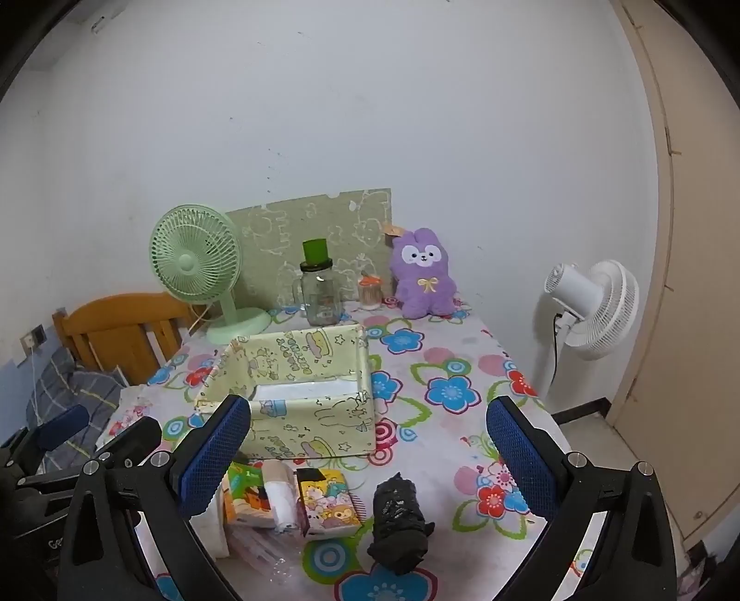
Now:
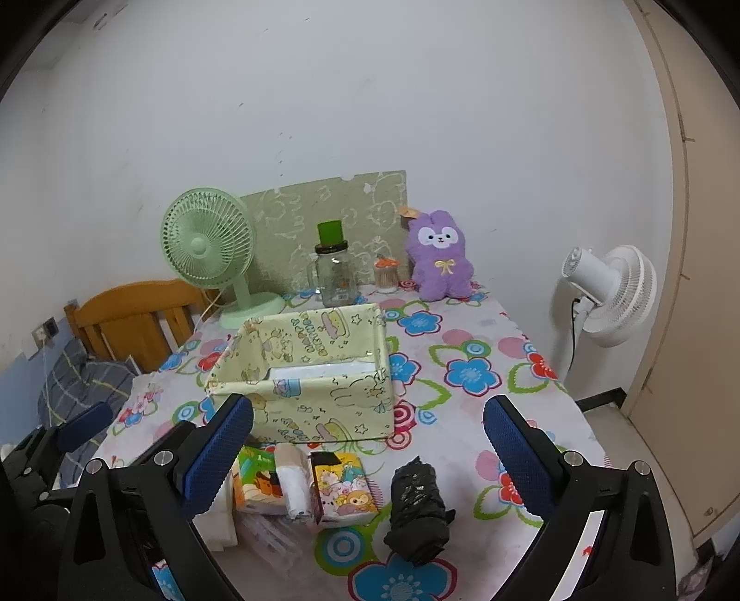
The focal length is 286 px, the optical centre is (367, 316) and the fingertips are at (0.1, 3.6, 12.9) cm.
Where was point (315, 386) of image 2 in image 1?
[300, 407]
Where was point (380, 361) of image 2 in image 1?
[362, 382]
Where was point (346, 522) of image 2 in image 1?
[331, 534]
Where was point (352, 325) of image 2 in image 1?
[336, 345]
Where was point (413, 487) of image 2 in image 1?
[394, 502]
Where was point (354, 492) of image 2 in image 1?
[338, 506]
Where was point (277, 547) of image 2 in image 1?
[267, 557]
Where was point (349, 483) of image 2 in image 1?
[333, 498]
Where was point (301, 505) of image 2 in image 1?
[288, 518]
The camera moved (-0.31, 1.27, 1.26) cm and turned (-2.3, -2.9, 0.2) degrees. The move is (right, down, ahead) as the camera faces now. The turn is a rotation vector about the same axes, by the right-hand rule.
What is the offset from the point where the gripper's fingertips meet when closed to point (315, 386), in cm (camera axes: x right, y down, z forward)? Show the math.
Match in image 1: (300, 407)
Lens distortion: small
Without the rotation = (300, 407) rotated by (2.3, 2.9, -0.2) degrees = (316, 394)
Disparity in y = 394 − 386 = 8 px, too small to triangulate
Estimated depth ≈ 25.4 cm
Right of the camera ≈ -4.8 cm
Down from the camera ≈ 6.4 cm
Offset = (right, down, depth) − fingertips = (-4.8, 6.4, 25.4) − (0.1, 3.6, 12.9) = (-4.9, 2.8, 12.5) cm
Between the fingers? no
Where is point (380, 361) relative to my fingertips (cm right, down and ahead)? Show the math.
Match in image 1: (362, 382)
Lens distortion: too large to triangulate
Estimated depth ≈ 26.9 cm
Right of the camera = (x − centre x) × depth ÷ focal length = (380 − 367) × 26.9 ÷ 286 = 1.2 cm
Down from the camera = (y − centre y) × depth ÷ focal length = (361 − 316) × 26.9 ÷ 286 = 4.2 cm
Offset = (right, down, depth) − fingertips = (1.2, 4.2, 26.9) − (0.1, 3.6, 12.9) = (1.1, 0.6, 14.0) cm
Between the fingers? no
